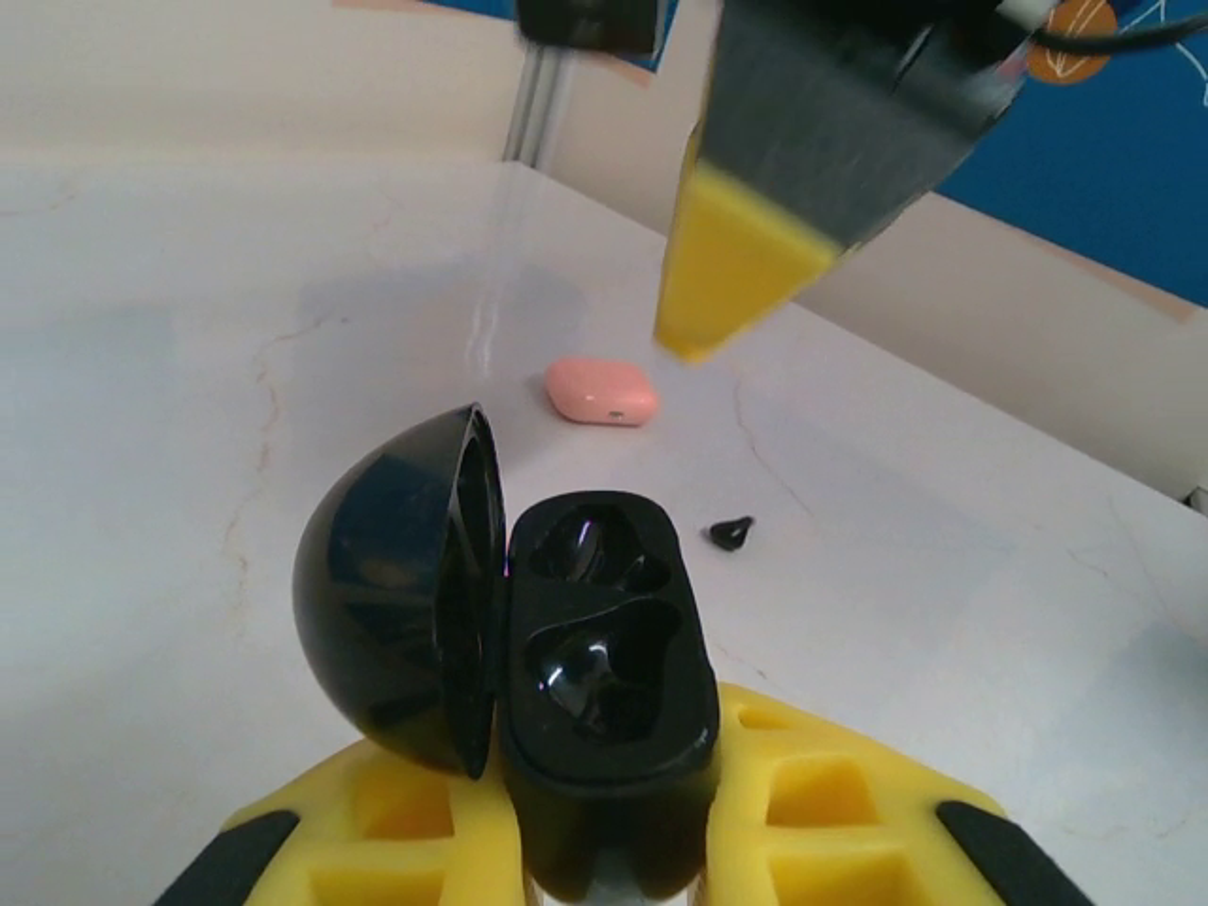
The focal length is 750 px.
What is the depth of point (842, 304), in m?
0.713
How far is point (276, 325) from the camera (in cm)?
37.9
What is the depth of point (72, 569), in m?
0.227
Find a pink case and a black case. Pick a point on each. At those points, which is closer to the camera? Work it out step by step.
Pink case: pixel (601, 395), depth ≈ 38.4 cm
Black case: pixel (604, 661), depth ≈ 7.7 cm
Compare the depths: 7.7 < 38.4
Answer: black case
